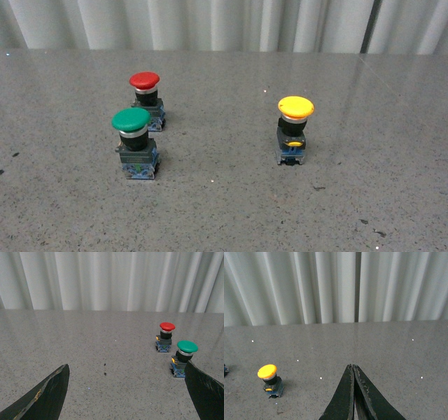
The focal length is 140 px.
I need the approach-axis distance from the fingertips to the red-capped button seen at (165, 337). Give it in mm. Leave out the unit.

236

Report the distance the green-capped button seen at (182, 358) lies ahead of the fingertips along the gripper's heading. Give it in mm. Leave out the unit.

143

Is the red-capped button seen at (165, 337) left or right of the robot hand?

right

